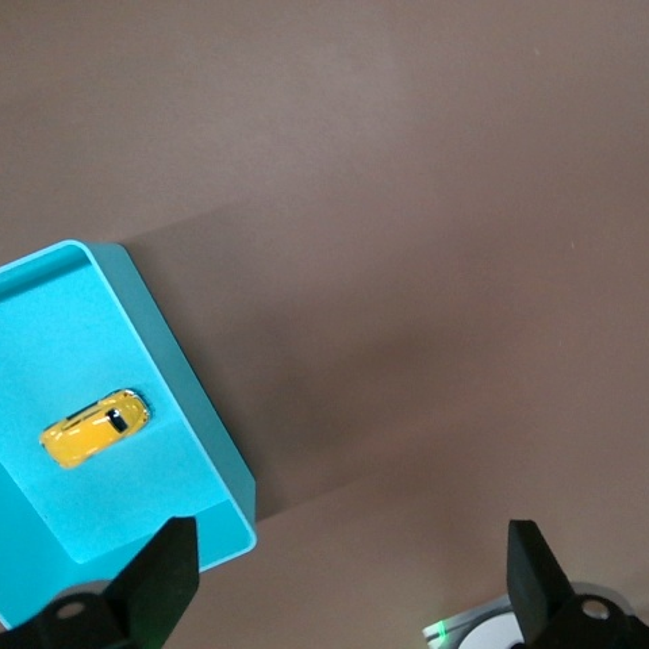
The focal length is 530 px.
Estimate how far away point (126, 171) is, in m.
0.49
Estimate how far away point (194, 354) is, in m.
0.54
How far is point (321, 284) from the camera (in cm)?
54.2
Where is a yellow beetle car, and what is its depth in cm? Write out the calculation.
Pixel: (115, 418)
Endpoints: (48, 454), (143, 401)
Size in pixels = sqrt((143 - 48)^2 + (454 - 401)^2) = 109 px
Real size ≈ 10.3 cm
Depth = focal length * real size / size in pixels = 530 * 10.3 / 109 = 50.1 cm
